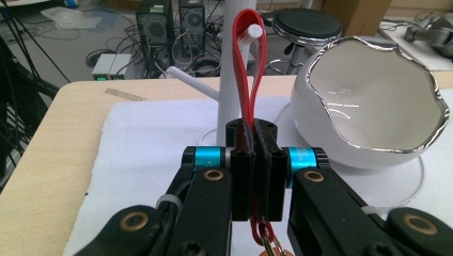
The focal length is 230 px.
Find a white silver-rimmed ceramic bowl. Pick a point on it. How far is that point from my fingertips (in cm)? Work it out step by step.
Where the fingertips would meet: pixel (246, 143), depth ≈ 11.4 cm
White silver-rimmed ceramic bowl: pixel (370, 108), depth ≈ 26.6 cm
Forward = object depth - fingertip depth = 26.6 - 11.4 = 15.2 cm
Right of the fingertips ≈ 15.6 cm
Down from the fingertips ≈ -3.0 cm
Straight-line distance = √(forward² + right² + down²) = √(15.2² + 15.6² + (-3.0)²) = 22.0 cm
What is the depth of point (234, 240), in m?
0.198
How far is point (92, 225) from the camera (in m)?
0.198
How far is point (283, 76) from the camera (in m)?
0.394
